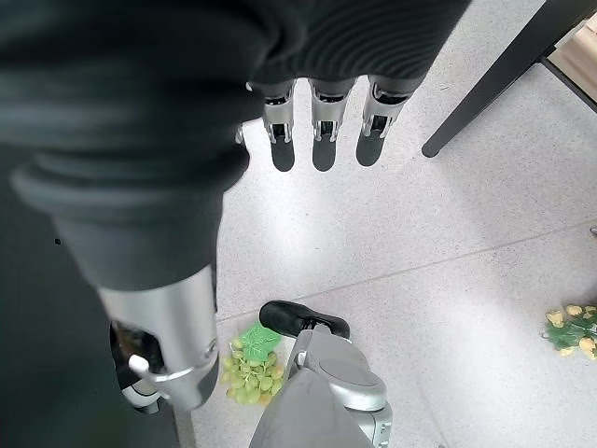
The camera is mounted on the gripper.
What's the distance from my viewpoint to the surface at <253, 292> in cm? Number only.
65.5
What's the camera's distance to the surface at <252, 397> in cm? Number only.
60.8
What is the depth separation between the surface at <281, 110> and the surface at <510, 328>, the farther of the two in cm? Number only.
43.7
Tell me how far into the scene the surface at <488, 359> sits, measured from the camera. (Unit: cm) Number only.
58.0
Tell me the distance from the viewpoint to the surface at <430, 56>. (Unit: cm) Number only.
8.7
